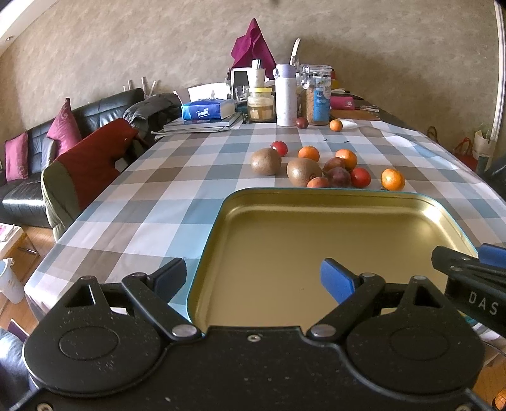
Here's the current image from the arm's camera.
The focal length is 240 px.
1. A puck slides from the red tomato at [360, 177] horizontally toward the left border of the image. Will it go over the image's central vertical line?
Yes
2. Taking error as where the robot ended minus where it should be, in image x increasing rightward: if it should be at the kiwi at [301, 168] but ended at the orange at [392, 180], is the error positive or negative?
Positive
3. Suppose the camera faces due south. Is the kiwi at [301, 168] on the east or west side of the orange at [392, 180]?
East
